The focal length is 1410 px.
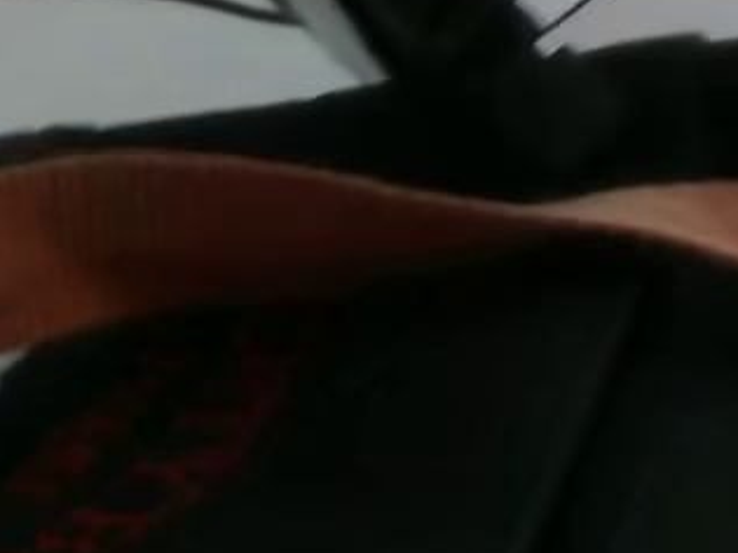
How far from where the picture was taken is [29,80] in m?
0.76

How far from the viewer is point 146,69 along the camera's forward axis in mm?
787

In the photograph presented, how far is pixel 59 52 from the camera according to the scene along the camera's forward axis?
0.76m

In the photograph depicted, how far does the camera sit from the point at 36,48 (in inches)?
29.74

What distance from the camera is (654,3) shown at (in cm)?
88.4

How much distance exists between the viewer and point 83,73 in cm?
77.2

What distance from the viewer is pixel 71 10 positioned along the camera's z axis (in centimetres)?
75.7

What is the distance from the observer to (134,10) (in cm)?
77.3

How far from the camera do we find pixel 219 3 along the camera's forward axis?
788mm
